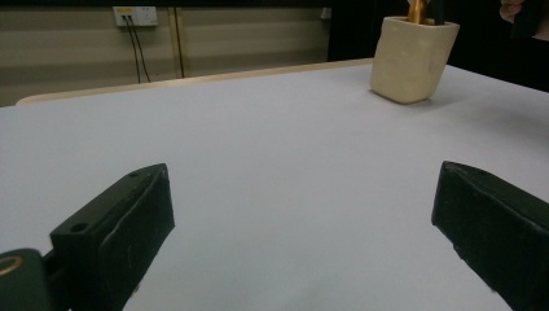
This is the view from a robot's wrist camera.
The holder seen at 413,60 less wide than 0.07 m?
No
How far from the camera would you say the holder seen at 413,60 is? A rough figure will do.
37 cm
